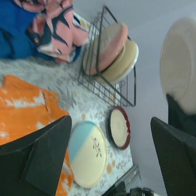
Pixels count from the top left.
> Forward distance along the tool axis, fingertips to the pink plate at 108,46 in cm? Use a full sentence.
The gripper's remaining advance to be level with the pink plate at 108,46 is 35.8 centimetres.
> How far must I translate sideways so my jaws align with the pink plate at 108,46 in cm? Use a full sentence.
Lining my fingers up with the pink plate at 108,46 takes a sideways move of 0.9 centimetres left.
